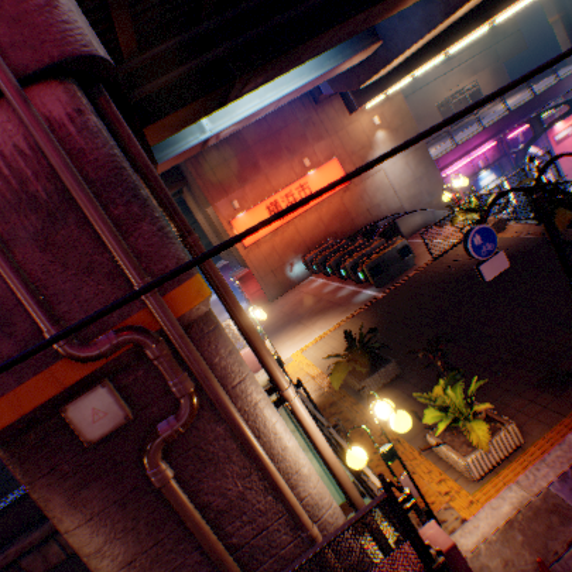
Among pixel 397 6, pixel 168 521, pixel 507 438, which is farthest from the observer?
pixel 397 6

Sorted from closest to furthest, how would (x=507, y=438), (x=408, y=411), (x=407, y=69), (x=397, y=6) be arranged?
(x=507, y=438), (x=408, y=411), (x=397, y=6), (x=407, y=69)

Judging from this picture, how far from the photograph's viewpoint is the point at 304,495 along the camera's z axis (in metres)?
6.48

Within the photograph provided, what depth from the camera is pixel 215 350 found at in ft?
19.6

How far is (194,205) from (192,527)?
2627 cm

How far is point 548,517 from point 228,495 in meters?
4.20

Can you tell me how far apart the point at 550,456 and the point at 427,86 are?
176 ft

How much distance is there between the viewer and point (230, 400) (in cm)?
581

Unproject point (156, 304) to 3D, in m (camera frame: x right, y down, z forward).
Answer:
(-1.53, 0.21, 5.36)

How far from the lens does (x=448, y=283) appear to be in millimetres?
13954

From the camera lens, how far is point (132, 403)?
574cm

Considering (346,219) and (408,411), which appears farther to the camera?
(346,219)

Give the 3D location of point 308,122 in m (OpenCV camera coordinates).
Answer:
(1.20, -8.65, 23.44)

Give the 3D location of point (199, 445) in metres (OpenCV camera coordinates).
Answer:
(-1.13, 2.08, 6.02)

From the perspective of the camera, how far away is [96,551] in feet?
19.1

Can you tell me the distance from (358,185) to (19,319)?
21296mm

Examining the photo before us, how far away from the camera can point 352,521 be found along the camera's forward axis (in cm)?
474

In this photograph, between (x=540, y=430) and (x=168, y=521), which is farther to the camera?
(x=540, y=430)

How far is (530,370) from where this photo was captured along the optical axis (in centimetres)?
851

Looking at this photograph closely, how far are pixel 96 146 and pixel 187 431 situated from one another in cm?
373

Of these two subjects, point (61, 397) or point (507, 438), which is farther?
point (507, 438)

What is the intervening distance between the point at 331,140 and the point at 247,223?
640cm

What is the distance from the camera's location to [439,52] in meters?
15.9
